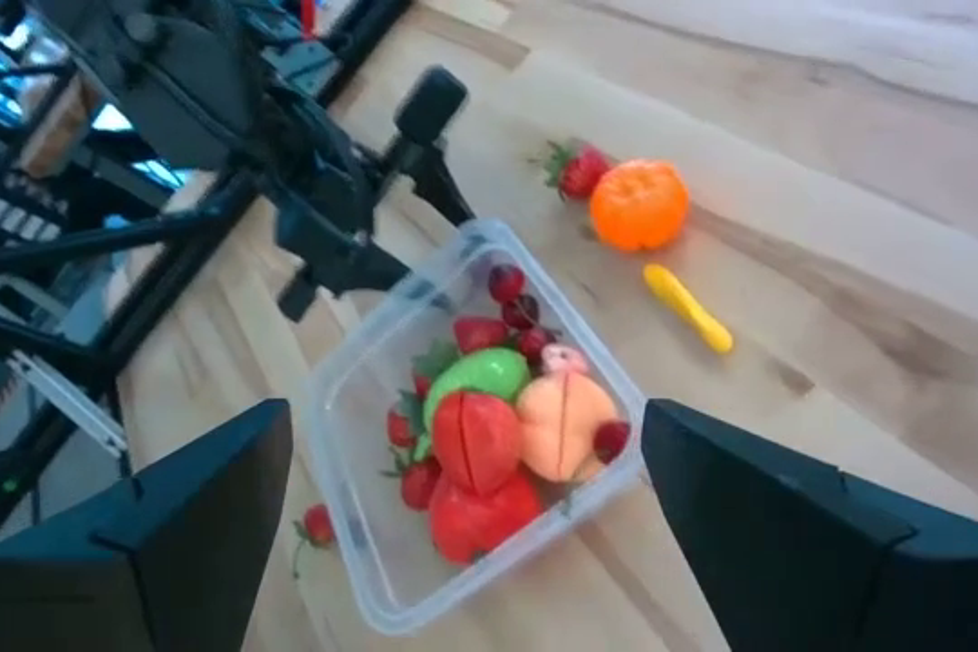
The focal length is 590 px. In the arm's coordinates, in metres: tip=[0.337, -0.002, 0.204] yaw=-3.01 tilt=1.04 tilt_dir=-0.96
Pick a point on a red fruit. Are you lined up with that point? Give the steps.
Red fruit: at (477, 437)
Going straight down, the gripper lands at: (756, 556)
Offset right in the image: about -0.090 m
Offset up in the image: about 0.051 m
Image right, in the arm's axes = (cos(yaw), sin(yaw)) = (cos(-3.01), sin(-3.01)) = (-0.991, -0.131)
Image up, in the arm's axes = (-sin(yaw), cos(yaw)) = (0.131, -0.991)
Move = offset right * image right + offset up * image up = -0.090 * (-0.991, -0.131) + 0.051 * (0.131, -0.991) = (0.096, -0.039) m
Goal = tip + move = (0.337, -0.002) + (0.096, -0.039) = (0.433, -0.041) m
Distance to move = sqrt(0.096^2 + (-0.039)^2) = 0.104 m
Lined up (within 0.02 m)? 0.104 >= 0.02, so no
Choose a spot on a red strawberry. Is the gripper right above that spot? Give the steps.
Red strawberry: at (480, 332)
Going straight down, the gripper lands at: (756, 556)
Offset right in the image: about -0.106 m
Offset up in the image: about 0.126 m
Image right, in the arm's axes = (cos(yaw), sin(yaw)) = (cos(-3.01), sin(-3.01)) = (-0.991, -0.131)
Image up, in the arm's axes = (-sin(yaw), cos(yaw)) = (0.131, -0.991)
Move = offset right * image right + offset up * image up = -0.106 * (-0.991, -0.131) + 0.126 * (0.131, -0.991) = (0.122, -0.111) m
Goal = tip + move = (0.337, -0.002) + (0.122, -0.111) = (0.459, -0.113) m
Distance to move = sqrt(0.122^2 + (-0.111)^2) = 0.165 m
Lined up (within 0.02 m)? 0.165 >= 0.02, so no
